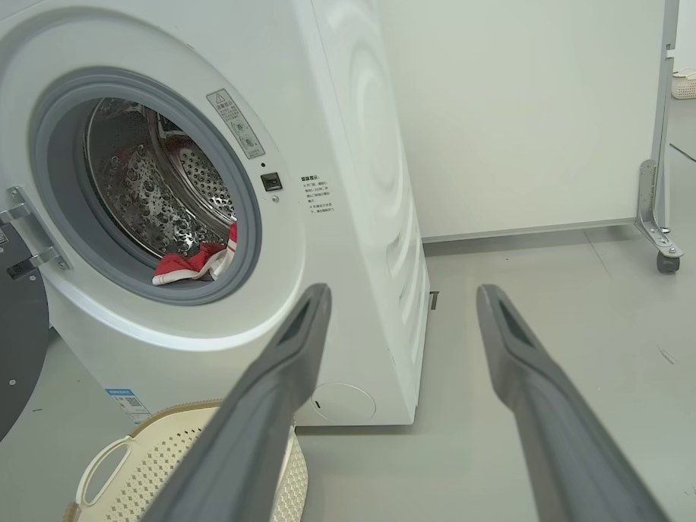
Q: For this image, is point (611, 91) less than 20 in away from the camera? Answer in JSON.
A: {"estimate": false}
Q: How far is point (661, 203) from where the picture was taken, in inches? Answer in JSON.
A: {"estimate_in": 36.0}
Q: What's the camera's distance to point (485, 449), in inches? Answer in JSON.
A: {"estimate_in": 22.7}
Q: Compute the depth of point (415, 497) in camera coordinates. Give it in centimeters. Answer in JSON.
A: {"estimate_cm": 53.8}
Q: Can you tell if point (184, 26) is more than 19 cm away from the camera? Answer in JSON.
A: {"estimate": true}
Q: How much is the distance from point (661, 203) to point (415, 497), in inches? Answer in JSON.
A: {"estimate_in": 37.9}
